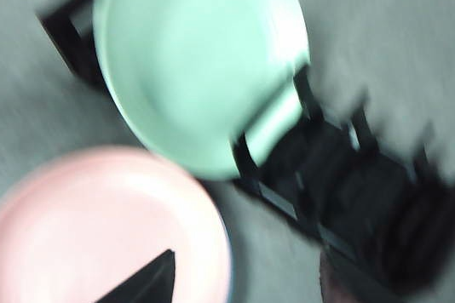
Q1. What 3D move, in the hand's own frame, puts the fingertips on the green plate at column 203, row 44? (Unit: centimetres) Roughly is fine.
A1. Shift 4 centimetres left, 5 centimetres up and 25 centimetres forward.

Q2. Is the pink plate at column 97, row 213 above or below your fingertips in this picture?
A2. The pink plate at column 97, row 213 appears above the fingertips in the picture.

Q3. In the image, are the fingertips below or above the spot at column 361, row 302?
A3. The fingertips appear above the spot at column 361, row 302 in the image.

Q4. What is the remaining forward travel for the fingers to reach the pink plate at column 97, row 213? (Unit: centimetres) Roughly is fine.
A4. 21 centimetres from the fingertips.

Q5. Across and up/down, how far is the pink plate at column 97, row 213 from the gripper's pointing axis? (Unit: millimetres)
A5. In the tool frame, pointing the fingers straight at the pink plate at column 97, row 213 calls for a shift of 134 millimetres left and 91 millimetres down.

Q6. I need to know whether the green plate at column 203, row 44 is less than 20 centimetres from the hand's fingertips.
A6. nope

